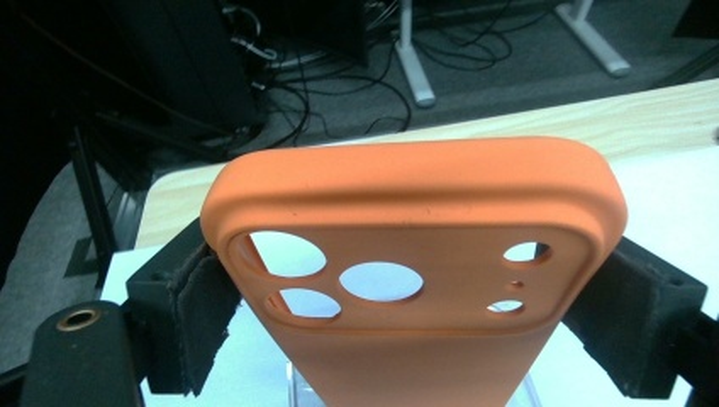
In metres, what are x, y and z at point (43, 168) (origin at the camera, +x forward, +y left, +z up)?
(0.999, 0.866, 0.096)

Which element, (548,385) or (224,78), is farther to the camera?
(224,78)

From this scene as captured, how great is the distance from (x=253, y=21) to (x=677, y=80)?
1520 mm

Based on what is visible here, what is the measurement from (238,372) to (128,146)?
3.808ft

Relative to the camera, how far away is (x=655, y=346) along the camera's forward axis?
6.3 centimetres

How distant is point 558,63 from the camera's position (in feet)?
4.70

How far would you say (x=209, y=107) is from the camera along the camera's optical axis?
47.47 inches

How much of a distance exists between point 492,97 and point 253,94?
2.885 ft

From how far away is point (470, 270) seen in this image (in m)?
0.06

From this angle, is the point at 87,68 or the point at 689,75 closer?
the point at 87,68

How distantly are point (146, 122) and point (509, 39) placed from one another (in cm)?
142.3

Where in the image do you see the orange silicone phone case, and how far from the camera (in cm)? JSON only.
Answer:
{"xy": [416, 245], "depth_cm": 6.0}

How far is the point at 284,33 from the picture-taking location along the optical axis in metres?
1.42

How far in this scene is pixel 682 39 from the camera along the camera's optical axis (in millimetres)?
1442

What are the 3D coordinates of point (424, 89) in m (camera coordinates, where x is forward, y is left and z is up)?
(1.372, -0.243, 0.428)

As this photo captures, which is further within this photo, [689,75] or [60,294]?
[689,75]

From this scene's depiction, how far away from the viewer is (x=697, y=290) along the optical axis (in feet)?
0.20

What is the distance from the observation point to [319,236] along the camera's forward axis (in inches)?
2.39
